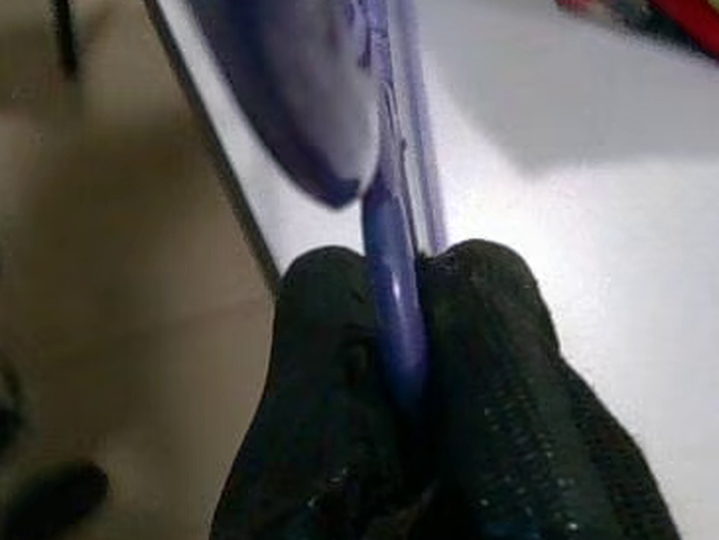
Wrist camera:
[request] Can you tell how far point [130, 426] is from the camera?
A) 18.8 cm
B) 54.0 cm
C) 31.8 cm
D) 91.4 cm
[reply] D)
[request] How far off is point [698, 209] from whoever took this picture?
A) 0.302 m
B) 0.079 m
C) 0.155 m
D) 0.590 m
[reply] A)
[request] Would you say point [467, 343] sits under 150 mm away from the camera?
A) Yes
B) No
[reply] A)
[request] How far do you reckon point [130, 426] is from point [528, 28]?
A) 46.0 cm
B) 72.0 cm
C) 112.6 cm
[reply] B)
